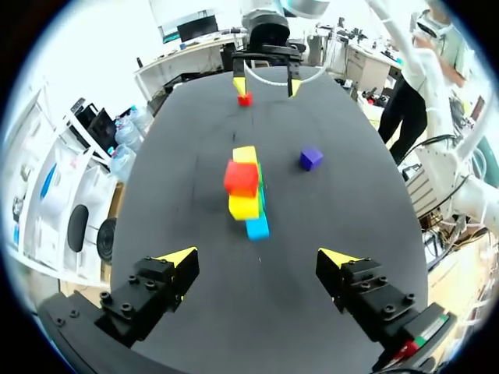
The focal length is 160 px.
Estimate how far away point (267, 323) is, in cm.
18.5
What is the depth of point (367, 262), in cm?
6.5
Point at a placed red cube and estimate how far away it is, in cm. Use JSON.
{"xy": [241, 178], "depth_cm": 16.8}
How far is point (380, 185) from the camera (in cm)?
27.2
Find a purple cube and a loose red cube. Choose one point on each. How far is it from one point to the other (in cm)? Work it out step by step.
Purple cube: at (310, 159), depth ≈ 27.9 cm
Loose red cube: at (244, 100), depth ≈ 40.7 cm
Offset across the image ≈ 23.5 cm
Depth offset = 40.7 - 27.9 = 12.8 cm
Total distance = sqrt(offset across the image^2 + depth offset^2) = sqrt(23.5^2 + 12.8^2) = 26.8 cm
